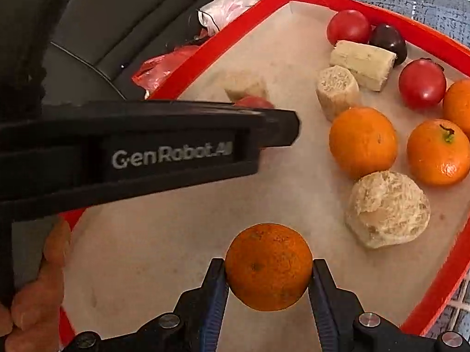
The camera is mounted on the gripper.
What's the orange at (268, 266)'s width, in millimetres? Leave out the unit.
34
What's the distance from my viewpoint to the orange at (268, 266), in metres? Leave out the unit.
0.103
